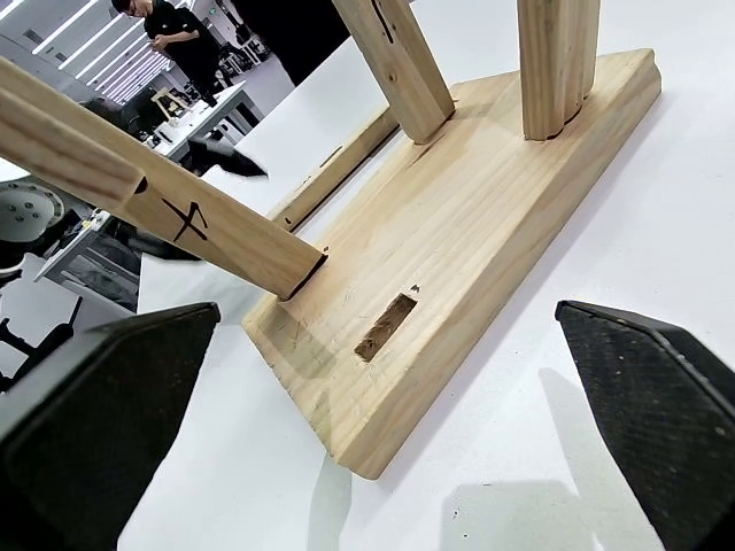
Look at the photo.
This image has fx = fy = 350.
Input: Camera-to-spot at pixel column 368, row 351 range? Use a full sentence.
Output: The camera sees the spot at pixel column 368, row 351 at a depth of 153 mm.
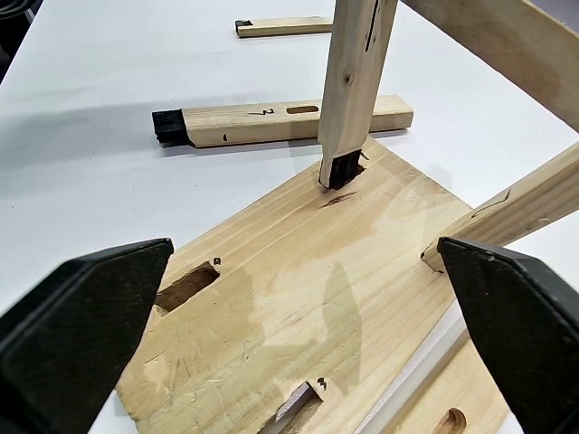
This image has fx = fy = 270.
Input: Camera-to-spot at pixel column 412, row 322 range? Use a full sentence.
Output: The camera sees the spot at pixel column 412, row 322 at a depth of 160 mm.
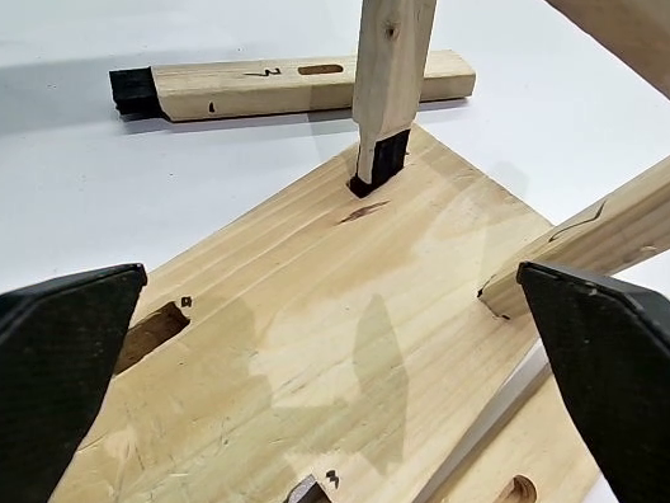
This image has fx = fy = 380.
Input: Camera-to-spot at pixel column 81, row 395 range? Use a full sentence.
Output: The camera sees the spot at pixel column 81, row 395 at a depth of 72 mm.
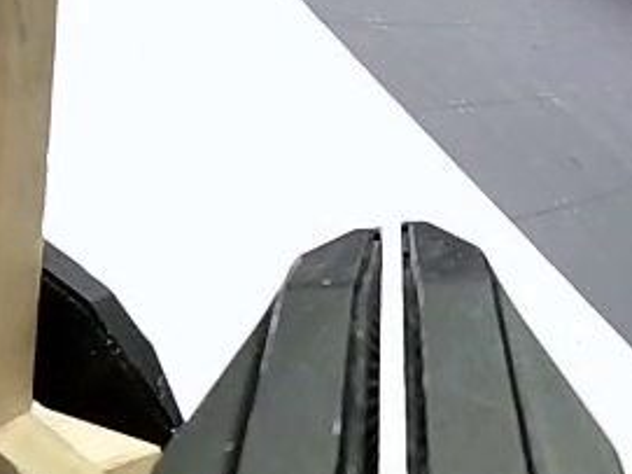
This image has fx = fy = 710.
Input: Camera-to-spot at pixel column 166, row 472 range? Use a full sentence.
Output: The camera sees the spot at pixel column 166, row 472 at a depth of 66 mm.
